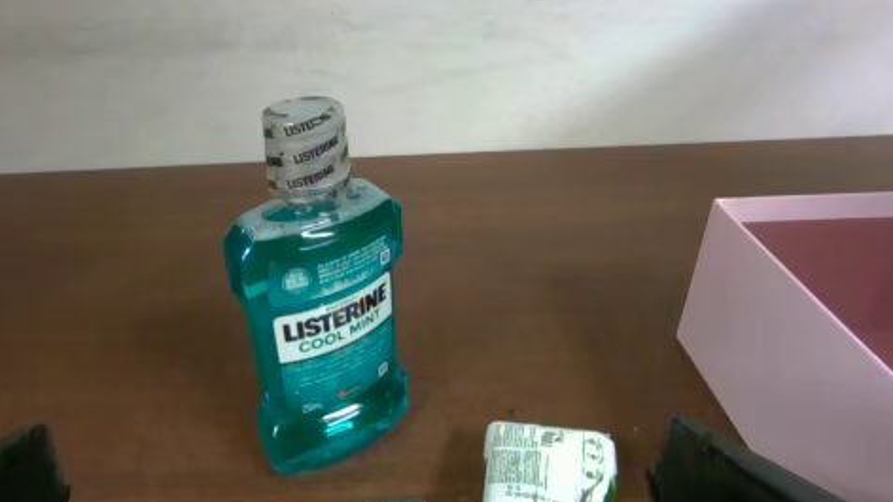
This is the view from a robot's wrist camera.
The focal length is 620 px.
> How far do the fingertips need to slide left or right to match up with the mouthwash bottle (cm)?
left by 1.9
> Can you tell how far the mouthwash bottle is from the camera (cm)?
23.7
